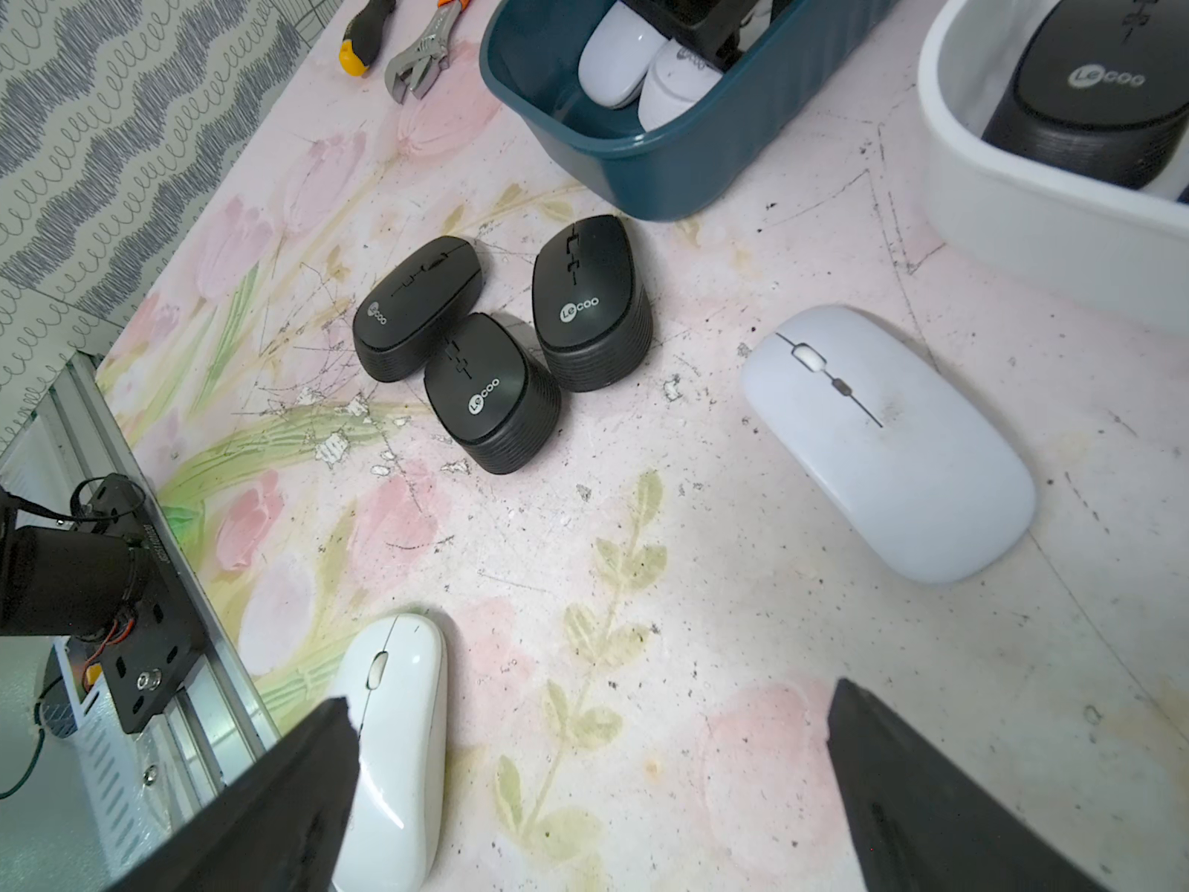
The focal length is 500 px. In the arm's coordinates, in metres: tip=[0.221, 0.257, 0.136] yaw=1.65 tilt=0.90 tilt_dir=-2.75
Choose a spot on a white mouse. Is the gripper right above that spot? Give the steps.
White mouse: at (920, 472)
Going straight down, the gripper lands at: (702, 685)
Offset right in the picture ≈ 0.085 m
Offset up in the picture ≈ 0.065 m
Picture right, in the arm's axes = (cos(yaw), sin(yaw)) = (cos(1.65), sin(1.65)) = (-0.079, 0.997)
Picture up, in the arm's axes = (-sin(yaw), cos(yaw)) = (-0.997, -0.079)
Move = offset right × picture right + offset up × picture up = 0.085 × (-0.079, 0.997) + 0.065 × (-0.997, -0.079) = (-0.072, 0.080) m
New position = tip + move = (0.221, 0.257) + (-0.072, 0.080) = (0.149, 0.337) m
Length of the move = √((-0.072)² + 0.080²) = 0.108 m
Lined up (within 0.02 m)? 0.108 ≥ 0.02, so no
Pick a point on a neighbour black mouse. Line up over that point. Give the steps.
Neighbour black mouse: at (425, 295)
Going straight down, the gripper lands at: (702, 685)
Offset right in the picture ≈ -0.142 m
Offset up in the picture ≈ 0.194 m
Picture right, in the arm's axes = (cos(yaw), sin(yaw)) = (cos(1.65), sin(1.65)) = (-0.079, 0.997)
Picture up, in the arm's axes = (-sin(yaw), cos(yaw)) = (-0.997, -0.079)
Move = offset right × picture right + offset up × picture up = -0.142 × (-0.079, 0.997) + 0.194 × (-0.997, -0.079) = (-0.182, -0.157) m
New position = tip + move = (0.221, 0.257) + (-0.182, -0.157) = (0.039, 0.100) m
Length of the move = √((-0.182)² + (-0.157)²) = 0.240 m
Lined up before the move (within 0.02 m)? 0.240 ≥ 0.02, so no
